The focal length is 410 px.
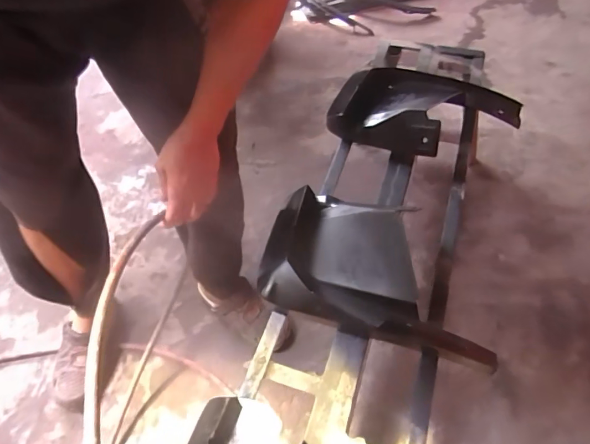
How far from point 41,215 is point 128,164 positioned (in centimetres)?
65.5

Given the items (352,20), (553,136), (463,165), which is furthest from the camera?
(352,20)

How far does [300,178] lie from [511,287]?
65.9cm

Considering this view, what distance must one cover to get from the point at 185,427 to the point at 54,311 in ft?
1.494

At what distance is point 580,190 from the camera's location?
1169 millimetres

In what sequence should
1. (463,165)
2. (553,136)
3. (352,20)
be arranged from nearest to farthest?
1. (463,165)
2. (553,136)
3. (352,20)

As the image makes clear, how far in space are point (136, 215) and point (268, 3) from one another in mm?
930

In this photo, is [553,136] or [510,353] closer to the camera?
[510,353]

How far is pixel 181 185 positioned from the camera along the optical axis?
1.947ft

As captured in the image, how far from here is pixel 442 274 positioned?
680 millimetres

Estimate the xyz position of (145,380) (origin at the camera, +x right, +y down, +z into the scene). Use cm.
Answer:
(-33.5, 35.4, 95.2)

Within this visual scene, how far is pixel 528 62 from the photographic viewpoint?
4.941 feet

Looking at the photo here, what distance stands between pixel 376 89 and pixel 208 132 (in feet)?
1.475

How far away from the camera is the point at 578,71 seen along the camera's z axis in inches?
55.63

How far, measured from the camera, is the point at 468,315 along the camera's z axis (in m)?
1.014

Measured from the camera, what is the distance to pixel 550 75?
1.444 metres

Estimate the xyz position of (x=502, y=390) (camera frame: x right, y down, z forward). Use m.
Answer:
(0.448, 0.363, 0.881)

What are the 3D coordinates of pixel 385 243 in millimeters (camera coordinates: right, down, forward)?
(146, 33, 653)

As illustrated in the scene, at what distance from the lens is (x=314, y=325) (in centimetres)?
100.0

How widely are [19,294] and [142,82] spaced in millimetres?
769

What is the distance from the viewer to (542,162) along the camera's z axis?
1.170 metres

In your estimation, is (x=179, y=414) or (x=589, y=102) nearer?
(x=179, y=414)

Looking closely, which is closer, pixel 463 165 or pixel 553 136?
pixel 463 165
